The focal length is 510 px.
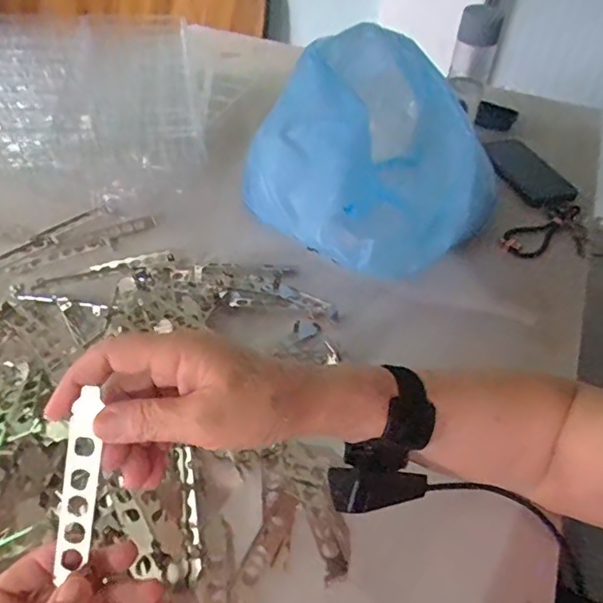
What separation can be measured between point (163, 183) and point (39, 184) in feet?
0.493

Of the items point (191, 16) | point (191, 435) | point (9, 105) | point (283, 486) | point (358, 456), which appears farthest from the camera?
point (191, 16)

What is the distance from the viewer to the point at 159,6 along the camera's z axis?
206.2 centimetres

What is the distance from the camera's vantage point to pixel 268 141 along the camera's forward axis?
2.032 ft

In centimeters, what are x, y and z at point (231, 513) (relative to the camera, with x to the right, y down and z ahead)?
(-5.6, 16.9, 40.6)

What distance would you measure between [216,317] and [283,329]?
0.241 ft

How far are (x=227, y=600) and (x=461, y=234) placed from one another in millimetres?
491

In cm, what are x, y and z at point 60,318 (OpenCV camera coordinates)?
(-26.0, 1.8, 54.9)

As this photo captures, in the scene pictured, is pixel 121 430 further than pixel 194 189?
No

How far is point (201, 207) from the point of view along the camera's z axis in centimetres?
67.6

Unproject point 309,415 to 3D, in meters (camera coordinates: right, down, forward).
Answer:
(0.005, 0.068, 0.303)

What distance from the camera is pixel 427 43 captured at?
1528 mm

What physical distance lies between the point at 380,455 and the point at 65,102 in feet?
2.072

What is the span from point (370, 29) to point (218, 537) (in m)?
0.616

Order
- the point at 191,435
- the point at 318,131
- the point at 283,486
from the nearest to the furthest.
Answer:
the point at 191,435, the point at 283,486, the point at 318,131

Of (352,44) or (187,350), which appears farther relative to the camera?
(352,44)

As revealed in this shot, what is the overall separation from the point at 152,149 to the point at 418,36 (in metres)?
1.238

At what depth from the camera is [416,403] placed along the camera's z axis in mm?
352

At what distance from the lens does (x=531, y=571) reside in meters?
0.388

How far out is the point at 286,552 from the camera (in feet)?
1.274

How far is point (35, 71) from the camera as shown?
746mm

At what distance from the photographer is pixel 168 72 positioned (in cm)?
78.8

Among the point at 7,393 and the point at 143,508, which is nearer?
the point at 143,508
